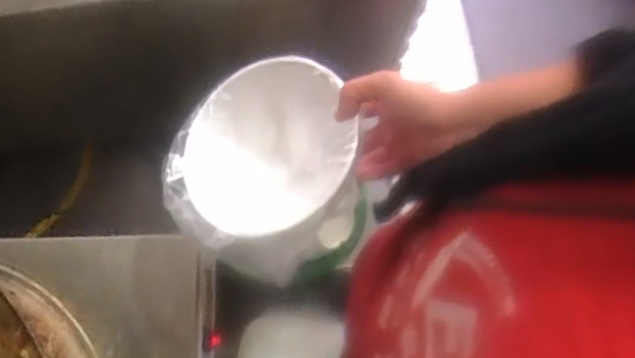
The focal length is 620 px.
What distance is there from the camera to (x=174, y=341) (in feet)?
2.37

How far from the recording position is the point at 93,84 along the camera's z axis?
35.59 inches

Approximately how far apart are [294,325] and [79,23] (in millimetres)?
643

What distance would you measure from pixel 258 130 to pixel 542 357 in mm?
384

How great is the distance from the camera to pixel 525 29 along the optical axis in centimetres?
175.7

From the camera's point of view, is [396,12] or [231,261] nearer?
[231,261]

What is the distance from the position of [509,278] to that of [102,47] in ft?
2.16

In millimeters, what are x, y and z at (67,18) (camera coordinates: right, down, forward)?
(-295, -188, 713)

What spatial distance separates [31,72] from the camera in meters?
0.86

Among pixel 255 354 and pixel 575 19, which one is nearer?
pixel 255 354

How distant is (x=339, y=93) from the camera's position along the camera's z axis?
1.760ft

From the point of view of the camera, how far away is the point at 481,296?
0.31 m

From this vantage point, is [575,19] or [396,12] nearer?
[396,12]

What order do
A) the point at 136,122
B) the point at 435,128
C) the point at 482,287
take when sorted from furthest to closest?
the point at 136,122
the point at 435,128
the point at 482,287

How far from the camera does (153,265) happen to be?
0.72 meters

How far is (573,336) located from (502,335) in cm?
3.7

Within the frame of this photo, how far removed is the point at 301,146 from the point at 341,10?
0.912 feet

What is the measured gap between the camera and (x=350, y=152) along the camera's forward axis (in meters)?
0.51

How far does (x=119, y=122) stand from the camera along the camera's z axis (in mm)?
1044

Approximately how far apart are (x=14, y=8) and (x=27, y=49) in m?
0.10

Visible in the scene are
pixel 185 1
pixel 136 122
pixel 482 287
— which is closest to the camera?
pixel 482 287

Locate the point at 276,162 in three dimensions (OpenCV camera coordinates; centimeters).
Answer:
(-4.0, -1.7, 60.9)

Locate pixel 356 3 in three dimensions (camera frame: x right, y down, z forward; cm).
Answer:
(4.8, -21.9, 77.9)
